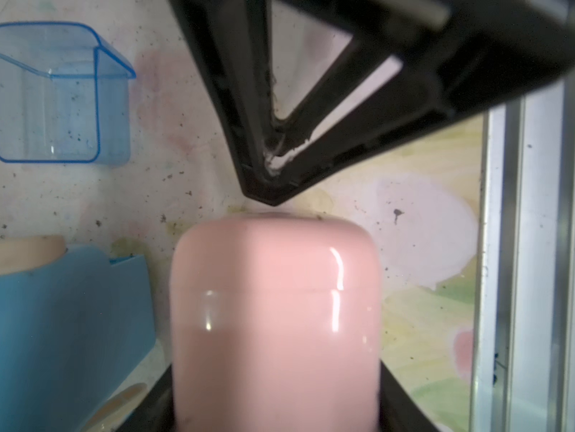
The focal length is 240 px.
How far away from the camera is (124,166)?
132 millimetres

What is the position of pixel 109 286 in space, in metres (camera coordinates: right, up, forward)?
(-0.075, -0.028, 0.099)

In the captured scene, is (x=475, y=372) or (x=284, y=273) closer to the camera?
(x=284, y=273)

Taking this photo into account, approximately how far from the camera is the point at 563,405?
143 millimetres

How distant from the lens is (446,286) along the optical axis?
13.9 centimetres

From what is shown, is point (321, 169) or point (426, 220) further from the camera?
point (426, 220)

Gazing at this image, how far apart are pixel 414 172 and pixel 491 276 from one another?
68mm

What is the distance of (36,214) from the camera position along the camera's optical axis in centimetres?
13.1

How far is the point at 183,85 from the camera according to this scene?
0.131 metres

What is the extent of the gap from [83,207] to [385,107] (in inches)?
6.27

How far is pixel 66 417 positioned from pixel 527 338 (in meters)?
0.213

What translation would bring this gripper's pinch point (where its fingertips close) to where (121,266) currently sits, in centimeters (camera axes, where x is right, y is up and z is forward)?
(-7.3, 2.6, 1.3)

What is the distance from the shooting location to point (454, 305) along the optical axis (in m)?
0.140

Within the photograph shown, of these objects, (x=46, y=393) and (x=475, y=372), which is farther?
(x=475, y=372)

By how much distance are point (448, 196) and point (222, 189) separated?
126 mm

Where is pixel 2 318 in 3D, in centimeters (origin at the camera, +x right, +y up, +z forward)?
(-7.9, -2.7, 6.3)

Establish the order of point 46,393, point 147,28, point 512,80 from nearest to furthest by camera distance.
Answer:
1. point 512,80
2. point 46,393
3. point 147,28

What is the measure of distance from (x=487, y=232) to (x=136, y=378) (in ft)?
0.695

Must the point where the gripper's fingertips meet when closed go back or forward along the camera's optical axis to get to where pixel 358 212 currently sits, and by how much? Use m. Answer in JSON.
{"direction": "forward", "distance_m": 0.040}

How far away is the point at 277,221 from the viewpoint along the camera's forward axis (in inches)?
2.35

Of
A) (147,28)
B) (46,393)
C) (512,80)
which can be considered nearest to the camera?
(512,80)

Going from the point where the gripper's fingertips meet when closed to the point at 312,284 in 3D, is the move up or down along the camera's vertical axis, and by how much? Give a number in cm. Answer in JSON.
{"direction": "up", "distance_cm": 3.4}

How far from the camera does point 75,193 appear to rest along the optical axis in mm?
132

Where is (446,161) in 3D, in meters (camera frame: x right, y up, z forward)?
(0.087, 0.029, 0.137)

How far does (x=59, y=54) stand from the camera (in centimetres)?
12.9

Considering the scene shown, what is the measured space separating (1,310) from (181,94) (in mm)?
113

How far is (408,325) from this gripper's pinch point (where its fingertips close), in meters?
0.084
